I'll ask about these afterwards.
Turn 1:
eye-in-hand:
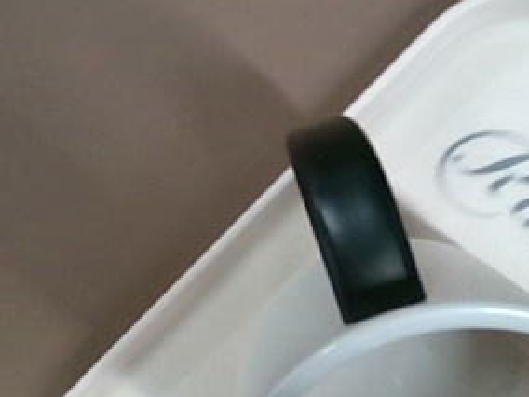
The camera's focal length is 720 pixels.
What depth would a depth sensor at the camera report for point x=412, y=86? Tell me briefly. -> Point x=412, y=86 lies at roughly 20.0 centimetres from the camera.
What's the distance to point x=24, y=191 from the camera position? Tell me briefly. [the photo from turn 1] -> Point x=24, y=191 sits 22.0 centimetres from the camera.
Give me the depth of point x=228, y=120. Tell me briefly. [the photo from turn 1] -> The camera sees point x=228, y=120 at a depth of 21.1 centimetres.
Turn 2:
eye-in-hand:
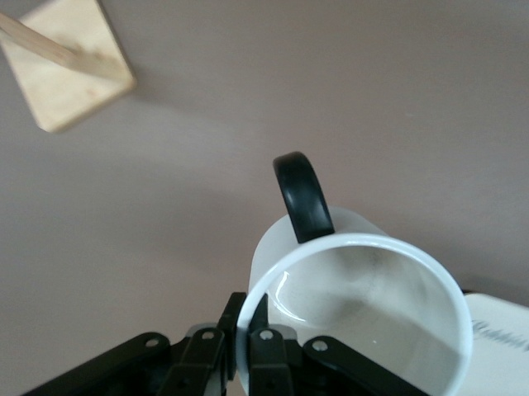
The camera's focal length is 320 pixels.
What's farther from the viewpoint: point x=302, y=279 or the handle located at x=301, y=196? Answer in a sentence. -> Comparing how far point x=302, y=279 and the handle located at x=301, y=196 are from the camera, the farther is point x=302, y=279.
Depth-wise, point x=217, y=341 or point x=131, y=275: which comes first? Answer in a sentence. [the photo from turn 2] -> When point x=217, y=341 and point x=131, y=275 are compared by distance to the camera, the closer is point x=217, y=341.
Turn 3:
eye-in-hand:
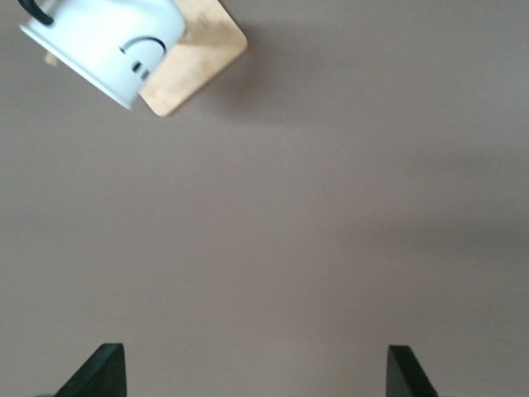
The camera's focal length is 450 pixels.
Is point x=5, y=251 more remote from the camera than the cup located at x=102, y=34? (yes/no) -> yes
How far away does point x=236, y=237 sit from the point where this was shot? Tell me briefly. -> Point x=236, y=237 sits 64.1 centimetres from the camera.
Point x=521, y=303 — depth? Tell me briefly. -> The camera sees point x=521, y=303 at a depth of 59.4 centimetres.
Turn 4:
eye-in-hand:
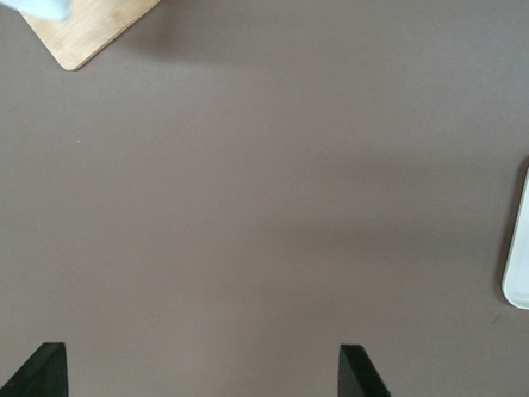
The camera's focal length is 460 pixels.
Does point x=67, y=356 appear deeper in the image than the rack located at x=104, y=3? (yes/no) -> yes
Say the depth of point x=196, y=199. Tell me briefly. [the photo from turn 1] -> The depth at point x=196, y=199 is 21.6 centimetres.
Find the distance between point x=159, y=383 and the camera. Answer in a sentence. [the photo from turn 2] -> Relative to the camera, point x=159, y=383 sits at a depth of 10.8 centimetres.
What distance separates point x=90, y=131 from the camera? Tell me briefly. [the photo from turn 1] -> Point x=90, y=131 appears at a camera distance of 21.5 centimetres.
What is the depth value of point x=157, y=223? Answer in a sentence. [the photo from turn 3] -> Judging by eye, point x=157, y=223 is 65.6 centimetres from the camera.
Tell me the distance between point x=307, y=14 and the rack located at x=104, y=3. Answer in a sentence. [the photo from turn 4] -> The Euclidean distance from point x=307, y=14 to the rack located at x=104, y=3 measures 25.5 centimetres.
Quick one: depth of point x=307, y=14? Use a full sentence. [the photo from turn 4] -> The distance between the camera and point x=307, y=14 comes out to 57.8 centimetres.
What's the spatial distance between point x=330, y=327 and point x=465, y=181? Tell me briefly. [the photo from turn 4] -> The Euclidean distance from point x=330, y=327 to point x=465, y=181 measures 26.9 centimetres.
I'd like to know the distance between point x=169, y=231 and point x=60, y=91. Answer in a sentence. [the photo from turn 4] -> Taking depth into account, point x=169, y=231 and point x=60, y=91 are 23.4 centimetres apart.
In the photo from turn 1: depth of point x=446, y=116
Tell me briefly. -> In camera coordinates, point x=446, y=116 has a depth of 20.1 centimetres.
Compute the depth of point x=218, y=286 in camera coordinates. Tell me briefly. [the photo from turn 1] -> Point x=218, y=286 is at a depth of 21.4 centimetres.
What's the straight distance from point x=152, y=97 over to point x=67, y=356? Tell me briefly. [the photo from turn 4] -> Straight-line distance, point x=152, y=97 to point x=67, y=356: 40.0 centimetres.
